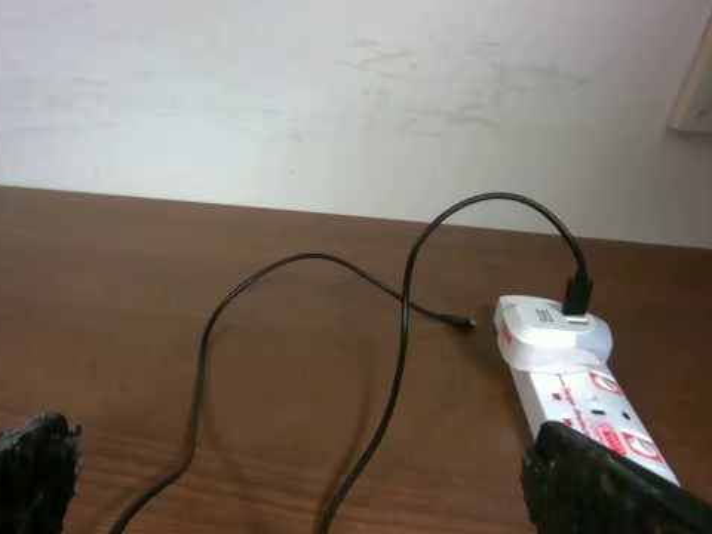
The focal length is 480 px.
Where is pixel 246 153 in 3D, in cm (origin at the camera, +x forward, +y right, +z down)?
(59.4, -13.7, -14.3)

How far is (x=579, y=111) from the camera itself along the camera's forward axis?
0.565 meters

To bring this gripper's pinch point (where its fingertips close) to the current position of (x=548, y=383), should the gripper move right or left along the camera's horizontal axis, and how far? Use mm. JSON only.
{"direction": "right", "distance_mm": 140}

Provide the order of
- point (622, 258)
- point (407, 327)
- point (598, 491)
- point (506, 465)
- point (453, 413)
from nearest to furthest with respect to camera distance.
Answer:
point (598, 491), point (506, 465), point (453, 413), point (407, 327), point (622, 258)

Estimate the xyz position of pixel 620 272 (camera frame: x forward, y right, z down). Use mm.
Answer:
(568, 293, 6)

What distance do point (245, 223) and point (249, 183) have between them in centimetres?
6.2

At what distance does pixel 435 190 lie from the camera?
0.615 meters

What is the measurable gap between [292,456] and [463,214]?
42.1cm

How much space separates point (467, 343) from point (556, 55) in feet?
1.103

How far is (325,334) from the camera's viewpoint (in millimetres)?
410

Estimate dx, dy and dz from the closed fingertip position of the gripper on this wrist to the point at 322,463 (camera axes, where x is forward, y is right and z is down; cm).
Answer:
(20.0, -1.1, 8.6)

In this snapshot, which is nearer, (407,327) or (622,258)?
(407,327)

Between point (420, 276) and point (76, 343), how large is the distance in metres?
0.329

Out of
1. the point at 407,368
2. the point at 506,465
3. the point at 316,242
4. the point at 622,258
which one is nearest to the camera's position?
the point at 506,465

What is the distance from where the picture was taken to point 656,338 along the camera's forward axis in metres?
0.458

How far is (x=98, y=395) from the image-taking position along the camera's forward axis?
0.319 m

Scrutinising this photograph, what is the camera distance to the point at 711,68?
52.0 cm

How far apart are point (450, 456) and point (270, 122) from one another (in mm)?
428

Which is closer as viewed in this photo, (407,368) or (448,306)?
(407,368)

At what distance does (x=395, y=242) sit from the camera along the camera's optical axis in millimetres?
577

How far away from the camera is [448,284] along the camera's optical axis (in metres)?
0.506

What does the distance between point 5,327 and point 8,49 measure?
0.379 metres

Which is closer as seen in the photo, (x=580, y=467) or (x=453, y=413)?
(x=580, y=467)

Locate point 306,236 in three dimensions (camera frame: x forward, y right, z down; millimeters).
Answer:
(566, -60, -36)

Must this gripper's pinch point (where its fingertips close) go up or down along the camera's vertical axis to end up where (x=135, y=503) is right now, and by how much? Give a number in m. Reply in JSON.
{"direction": "down", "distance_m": 0.097}

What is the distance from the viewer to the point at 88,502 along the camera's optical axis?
0.251 meters

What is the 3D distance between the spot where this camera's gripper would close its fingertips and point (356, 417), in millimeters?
247
